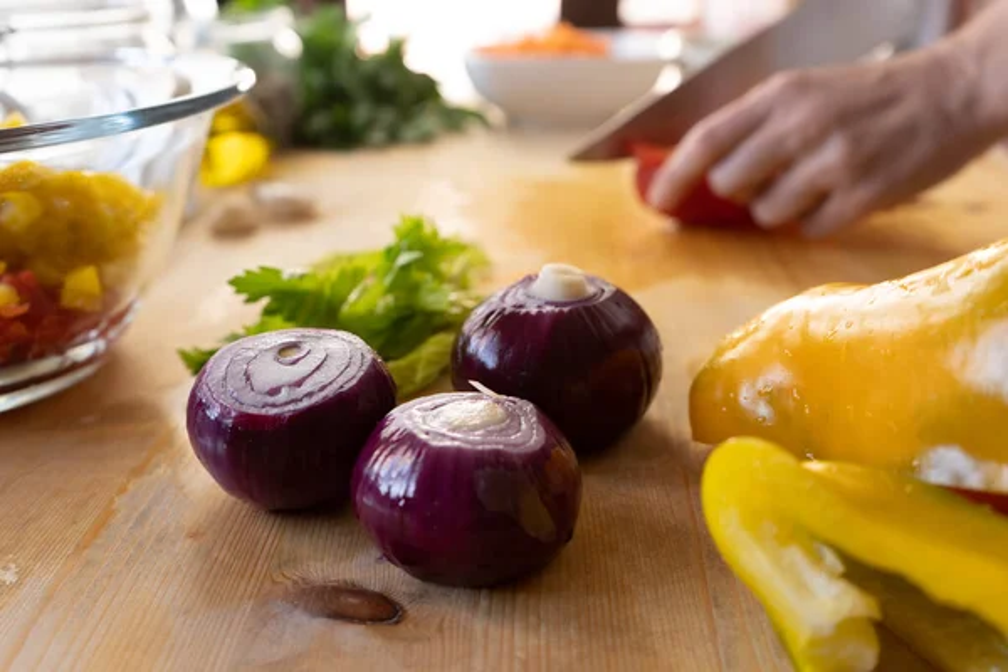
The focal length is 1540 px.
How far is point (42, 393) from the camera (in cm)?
61.3
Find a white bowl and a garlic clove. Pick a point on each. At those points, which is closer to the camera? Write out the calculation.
White bowl: at (570, 81), depth ≈ 101.9 cm
Garlic clove: at (283, 202), depth ≈ 82.6 cm
Depths: 82.6 < 101.9
Closer to the camera: garlic clove
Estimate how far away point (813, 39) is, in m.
0.871
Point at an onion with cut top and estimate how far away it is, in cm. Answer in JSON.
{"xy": [467, 489], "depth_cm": 50.3}
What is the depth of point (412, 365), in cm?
61.0
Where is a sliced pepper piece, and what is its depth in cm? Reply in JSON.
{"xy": [696, 200], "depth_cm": 79.0}
